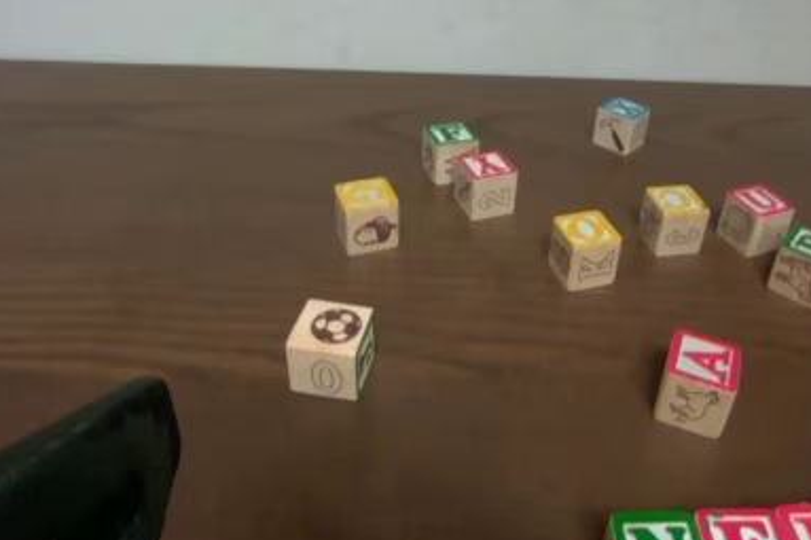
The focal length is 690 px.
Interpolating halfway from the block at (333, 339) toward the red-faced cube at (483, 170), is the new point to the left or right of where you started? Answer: right
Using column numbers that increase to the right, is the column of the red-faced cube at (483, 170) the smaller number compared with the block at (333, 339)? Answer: no
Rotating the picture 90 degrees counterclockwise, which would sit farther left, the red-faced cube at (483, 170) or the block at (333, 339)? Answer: the red-faced cube
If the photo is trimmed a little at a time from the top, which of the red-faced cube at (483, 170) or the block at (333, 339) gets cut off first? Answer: the red-faced cube
